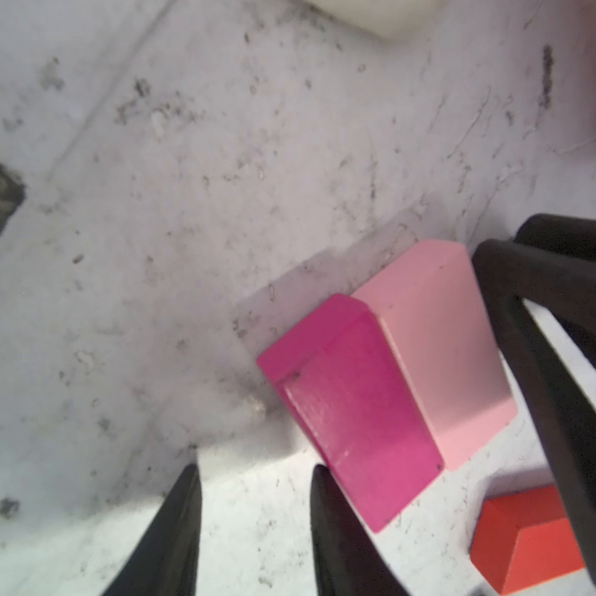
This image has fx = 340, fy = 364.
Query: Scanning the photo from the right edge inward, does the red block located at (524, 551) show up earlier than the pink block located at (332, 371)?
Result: yes
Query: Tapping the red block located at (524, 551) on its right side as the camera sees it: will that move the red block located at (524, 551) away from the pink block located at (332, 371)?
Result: no
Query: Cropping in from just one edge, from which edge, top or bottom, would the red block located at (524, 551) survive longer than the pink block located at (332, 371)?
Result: top
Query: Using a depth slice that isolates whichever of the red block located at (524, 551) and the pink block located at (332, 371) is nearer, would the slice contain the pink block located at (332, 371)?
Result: yes
